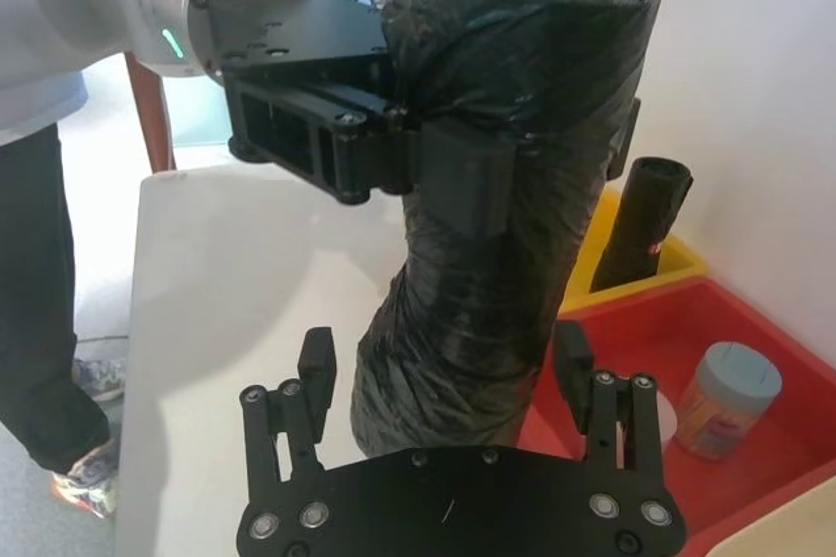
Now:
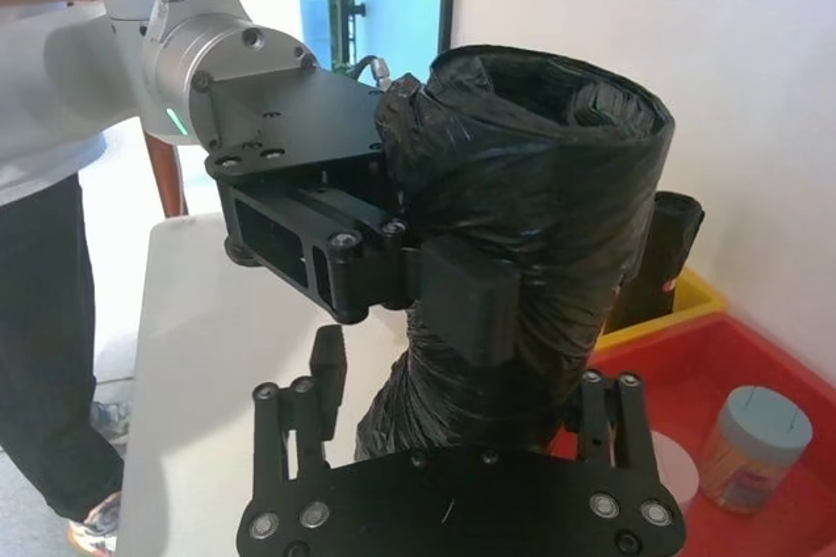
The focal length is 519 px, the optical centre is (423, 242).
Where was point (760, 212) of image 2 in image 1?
[745, 180]
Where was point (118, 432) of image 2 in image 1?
[100, 389]
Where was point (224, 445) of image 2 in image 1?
[222, 388]
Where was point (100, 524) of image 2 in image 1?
[84, 476]
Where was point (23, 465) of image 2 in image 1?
[5, 418]
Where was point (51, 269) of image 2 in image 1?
[34, 223]
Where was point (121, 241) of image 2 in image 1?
[100, 200]
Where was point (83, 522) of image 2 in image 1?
[66, 474]
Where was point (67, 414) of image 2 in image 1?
[50, 369]
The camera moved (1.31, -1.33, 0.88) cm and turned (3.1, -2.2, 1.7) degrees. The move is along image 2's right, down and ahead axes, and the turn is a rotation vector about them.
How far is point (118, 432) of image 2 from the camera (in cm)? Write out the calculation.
Match in image 1: (100, 389)
Lens distortion: small
Corrected for the turn = (100, 389) rotated by (-3.1, 2.2, -1.7) degrees = (127, 425)
Parallax in x = 127 − 118 = 9 px, too small to triangulate
Depth ≈ 125.2 cm
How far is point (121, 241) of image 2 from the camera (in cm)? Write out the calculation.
Match in image 1: (100, 200)
Lens distortion: small
Corrected for the turn = (100, 200) rotated by (-3.1, 2.2, -1.7) degrees = (127, 238)
Parallax in x = 127 − 121 = 6 px, too small to triangulate
Depth ≈ 205.5 cm
